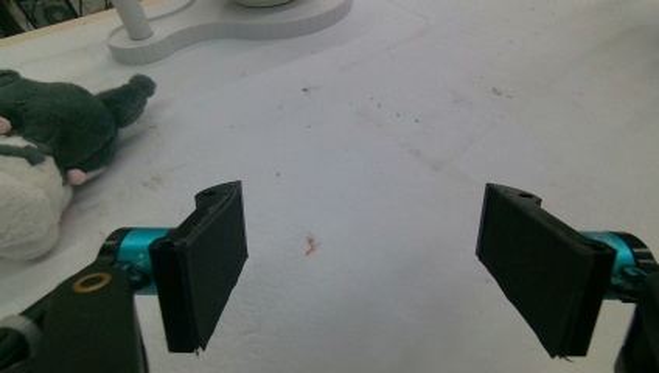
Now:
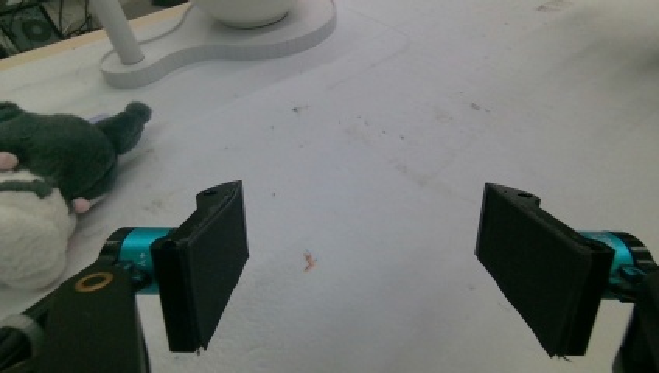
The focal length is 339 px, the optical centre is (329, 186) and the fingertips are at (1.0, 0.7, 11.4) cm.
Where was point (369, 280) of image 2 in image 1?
[375, 267]
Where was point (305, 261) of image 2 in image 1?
[307, 245]
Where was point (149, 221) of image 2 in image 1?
[148, 197]
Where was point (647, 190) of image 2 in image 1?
out of view
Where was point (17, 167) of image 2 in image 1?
[10, 132]
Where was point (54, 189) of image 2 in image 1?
[48, 157]
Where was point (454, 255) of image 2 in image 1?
[468, 245]
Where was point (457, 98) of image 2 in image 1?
[478, 83]
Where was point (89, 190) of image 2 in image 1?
[86, 161]
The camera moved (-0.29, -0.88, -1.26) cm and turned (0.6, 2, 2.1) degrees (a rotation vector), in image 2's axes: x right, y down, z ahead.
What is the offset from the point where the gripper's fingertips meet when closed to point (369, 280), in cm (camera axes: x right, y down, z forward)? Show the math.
Same point in image 1: (375, 267)
Lens distortion: small
With the camera's turn undone = (375, 267) rotated by (-0.6, -2, -2.1) degrees = (366, 269)
Shift in y = 269 - 280 = -11 px
Pixels from centre = 269 - 186 = 83 px
Depth = (focal length × move down - pixels from centre × move ahead) / shift = (339 × (-0.88) - 83 × (-1.26)) / (-11) = (-298.32 - (-104.58)) / (-11) = -193.74 / (-11) = 17.6 cm
Right of the camera = (x - centre x) × depth / focal length = (369 - 329) × 17.6 / 339 = 2.1 cm
Down from the camera = (y - centre y) × depth / focal length = (280 - 186) × 17.6 / 339 = 4.9 cm
From the fingertips = (right, down, depth) - fingertips = (2.1, 4.9, 17.6) - (1.0, 0.7, 11.4) = (1.1, 4.2, 6.2) cm
Between the fingers? no
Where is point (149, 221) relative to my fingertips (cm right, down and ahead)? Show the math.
Same point in image 1: (148, 197)
Lens distortion: small
With the camera's turn undone = (148, 197) rotated by (-0.6, -2, -2.1) degrees = (133, 208)
Shift in x = 133 - 149 = -16 px
Pixels from centre = 133 - 329 = -196 px
Depth = (focal length × move right - pixels from centre × move ahead) / shift = (339 × (-0.29) - (-196) × (-1.26)) / (-16) = (-98.31 - 246.96) / (-16) = -345.27 / (-16) = 21.6 cm
Right of the camera = (x - centre x) × depth / focal length = (149 - 329) × 21.6 / 339 = -11.5 cm
Down from the camera = (y - centre y) × depth / focal length = (221 - 186) × 21.6 / 339 = 2.2 cm
From the fingertips = (right, down, depth) - fingertips = (-11.5, 2.2, 21.6) - (1.0, 0.7, 11.4) = (-12.5, 1.5, 10.2) cm
Between the fingers? no
